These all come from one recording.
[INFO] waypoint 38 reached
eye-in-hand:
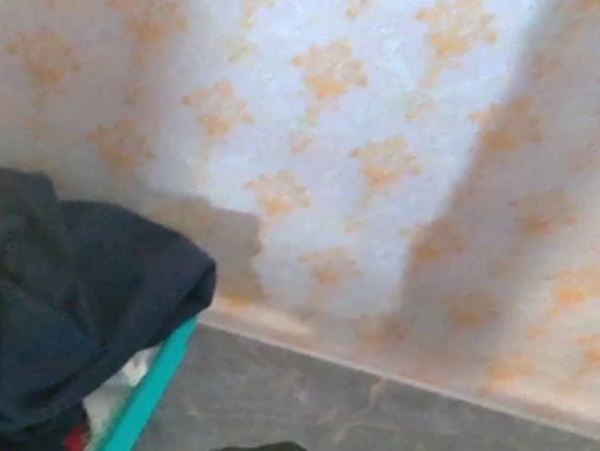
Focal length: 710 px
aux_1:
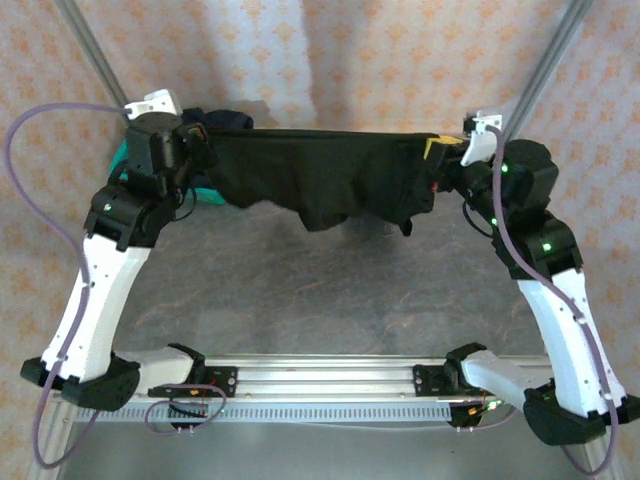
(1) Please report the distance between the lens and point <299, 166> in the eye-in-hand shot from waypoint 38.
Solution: 23.5 inches
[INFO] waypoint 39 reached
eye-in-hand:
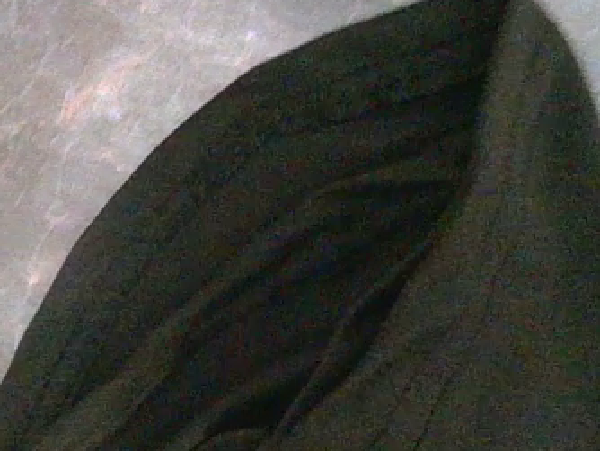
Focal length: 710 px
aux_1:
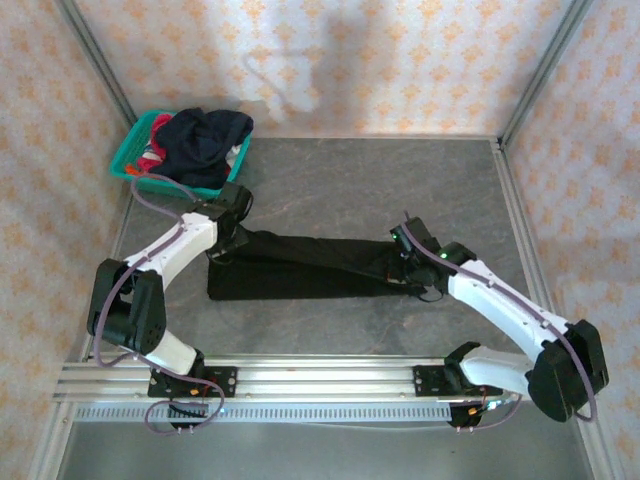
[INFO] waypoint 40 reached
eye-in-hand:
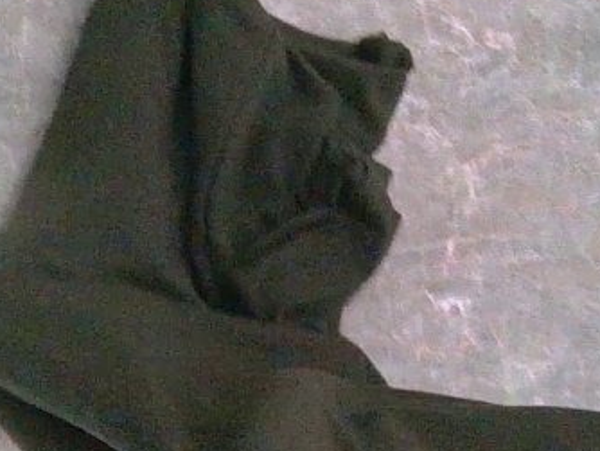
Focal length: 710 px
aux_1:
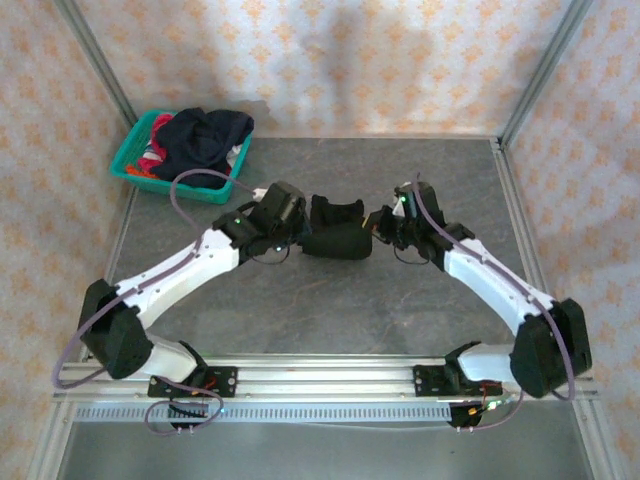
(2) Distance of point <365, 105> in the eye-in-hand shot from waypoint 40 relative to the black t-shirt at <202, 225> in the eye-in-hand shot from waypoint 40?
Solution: 4.3 inches
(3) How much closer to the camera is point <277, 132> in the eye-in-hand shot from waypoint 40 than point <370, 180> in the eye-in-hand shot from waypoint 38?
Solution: 12.1 inches
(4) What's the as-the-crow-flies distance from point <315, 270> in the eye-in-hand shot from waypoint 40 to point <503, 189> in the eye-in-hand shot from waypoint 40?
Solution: 6.3 inches
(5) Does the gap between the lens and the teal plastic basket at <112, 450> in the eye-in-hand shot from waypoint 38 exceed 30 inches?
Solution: no
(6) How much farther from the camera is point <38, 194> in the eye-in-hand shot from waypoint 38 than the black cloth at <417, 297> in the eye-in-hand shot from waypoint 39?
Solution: 14.2 inches
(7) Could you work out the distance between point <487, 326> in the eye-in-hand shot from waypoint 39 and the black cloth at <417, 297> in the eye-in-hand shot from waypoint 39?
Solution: 0.7 inches
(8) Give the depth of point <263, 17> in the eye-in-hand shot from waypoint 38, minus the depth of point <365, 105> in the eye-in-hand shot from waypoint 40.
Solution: 7.2 inches
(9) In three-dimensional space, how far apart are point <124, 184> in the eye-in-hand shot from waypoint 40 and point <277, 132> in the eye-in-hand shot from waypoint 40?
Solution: 3.0 inches
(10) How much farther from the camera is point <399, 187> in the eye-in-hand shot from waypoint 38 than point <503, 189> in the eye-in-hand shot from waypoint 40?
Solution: 7.6 inches
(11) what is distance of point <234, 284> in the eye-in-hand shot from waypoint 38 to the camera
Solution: 27.0 inches
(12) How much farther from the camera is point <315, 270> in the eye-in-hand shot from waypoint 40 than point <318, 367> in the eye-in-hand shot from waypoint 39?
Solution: 5.5 inches
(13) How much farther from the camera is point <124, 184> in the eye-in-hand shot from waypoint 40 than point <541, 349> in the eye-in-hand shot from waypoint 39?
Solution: 3.4 inches
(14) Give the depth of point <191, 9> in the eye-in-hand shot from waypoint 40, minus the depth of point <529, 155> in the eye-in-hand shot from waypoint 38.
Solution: -12.0 inches
